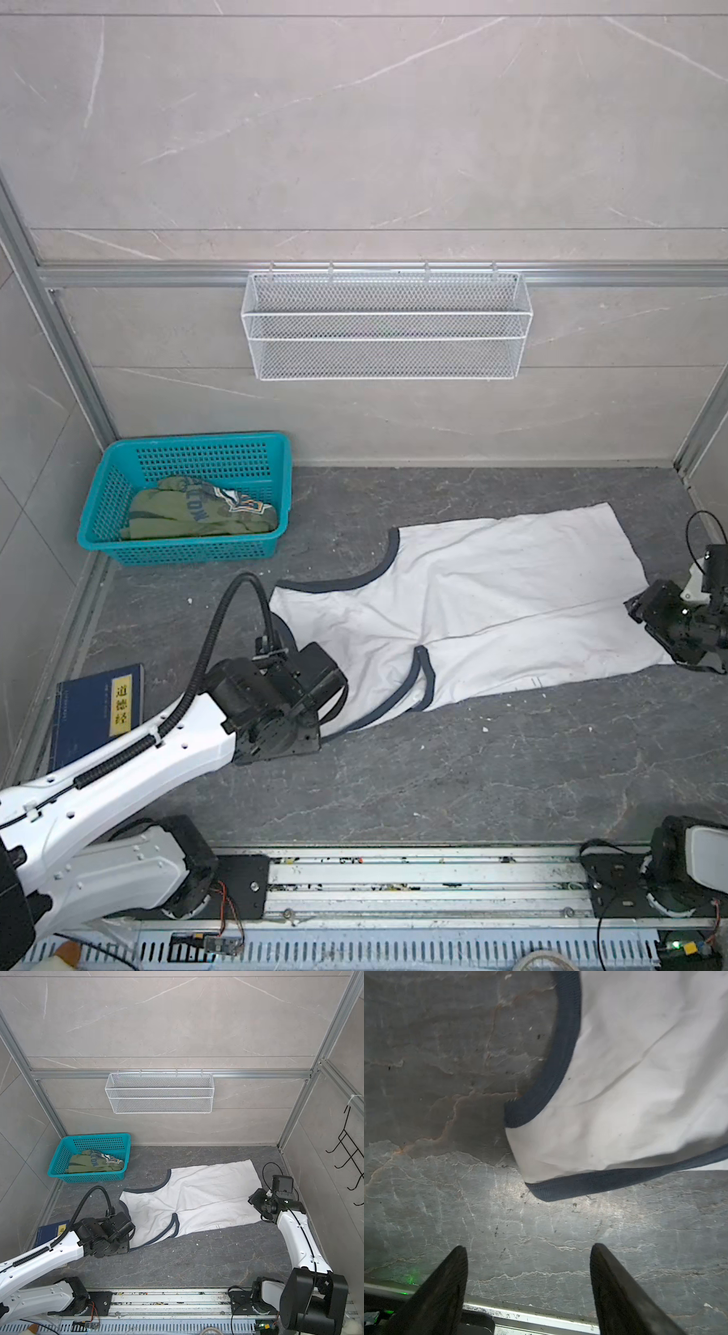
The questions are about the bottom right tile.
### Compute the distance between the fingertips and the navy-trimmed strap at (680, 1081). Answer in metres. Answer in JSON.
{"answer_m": 0.166}

